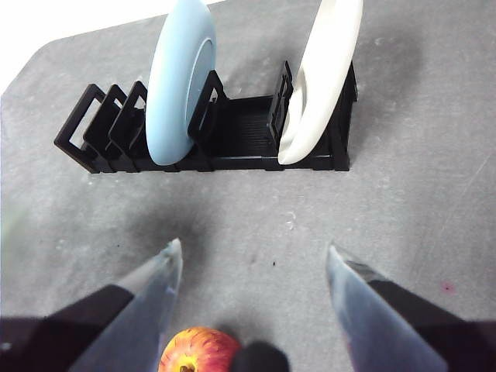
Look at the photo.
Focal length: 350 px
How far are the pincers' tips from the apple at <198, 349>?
19.0 cm

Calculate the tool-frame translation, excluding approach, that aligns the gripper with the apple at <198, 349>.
4.4 cm left, then 15.4 cm down

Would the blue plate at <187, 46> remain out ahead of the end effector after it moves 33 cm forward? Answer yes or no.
no

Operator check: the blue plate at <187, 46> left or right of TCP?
left

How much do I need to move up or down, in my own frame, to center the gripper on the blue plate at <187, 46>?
7.5 cm up

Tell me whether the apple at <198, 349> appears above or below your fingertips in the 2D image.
below

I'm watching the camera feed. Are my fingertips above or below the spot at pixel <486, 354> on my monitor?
above

